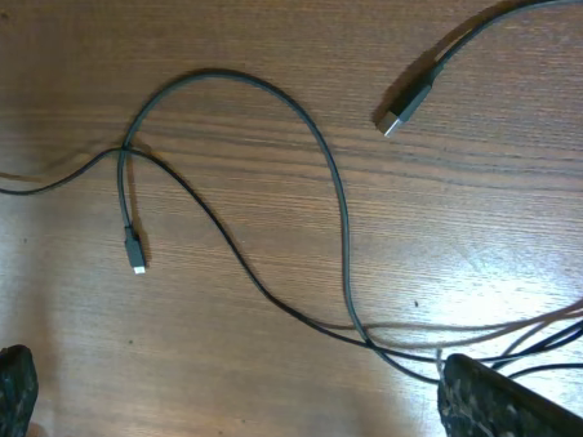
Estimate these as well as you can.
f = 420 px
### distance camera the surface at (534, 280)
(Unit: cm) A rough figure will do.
31

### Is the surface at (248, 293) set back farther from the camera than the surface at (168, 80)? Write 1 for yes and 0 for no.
1

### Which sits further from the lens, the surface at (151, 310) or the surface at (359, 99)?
surface at (151, 310)

